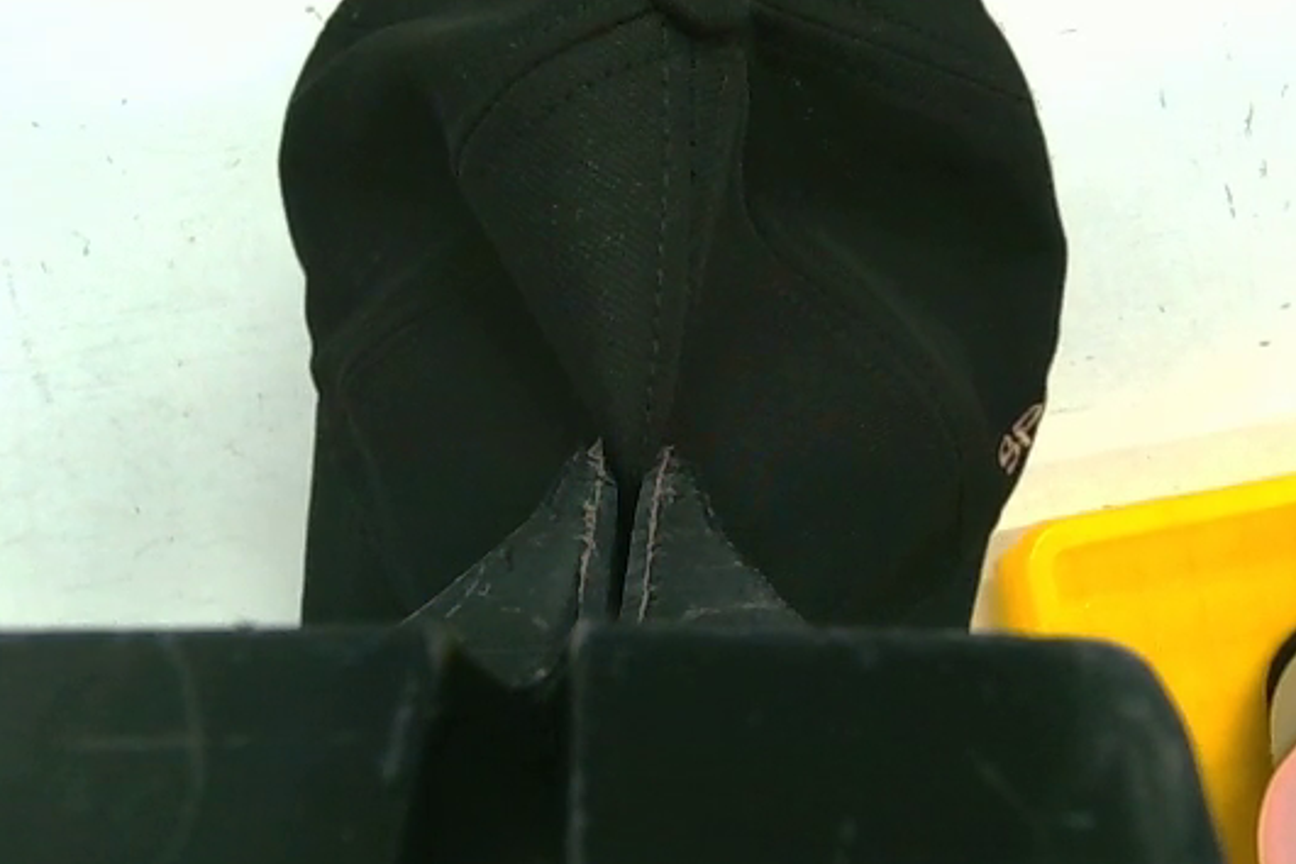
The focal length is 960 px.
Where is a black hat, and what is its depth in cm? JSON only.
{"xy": [672, 184], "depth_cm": 12.9}
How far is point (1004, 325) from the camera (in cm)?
18.9
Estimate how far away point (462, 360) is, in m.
0.155
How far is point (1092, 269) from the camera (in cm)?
44.0
